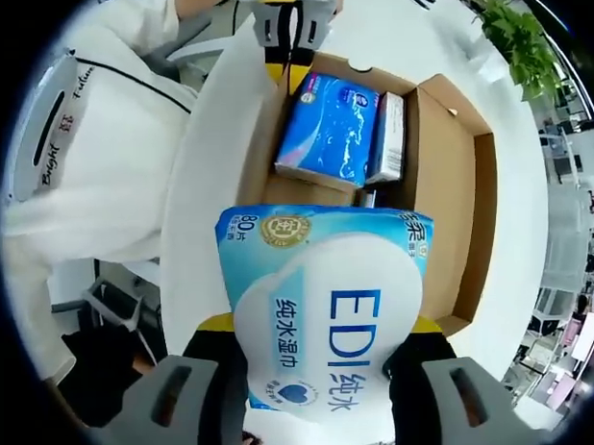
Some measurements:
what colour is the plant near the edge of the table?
green
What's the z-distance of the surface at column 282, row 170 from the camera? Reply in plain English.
The surface at column 282, row 170 sits about 0.221 m away.
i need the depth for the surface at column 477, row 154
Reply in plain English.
It's about 0.210 m away.
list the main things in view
wet wipes pack, cardboard box, blue package, small white box, gripper, green plant
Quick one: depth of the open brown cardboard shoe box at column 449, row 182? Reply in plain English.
Roughly 0.191 m.
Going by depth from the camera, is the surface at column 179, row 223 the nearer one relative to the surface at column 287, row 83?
No
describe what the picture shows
A gripper holds a blue and white pack of EDI wet wipes over an open cardboard box with other packages in it on a white table, with a person in white clothing alongside.
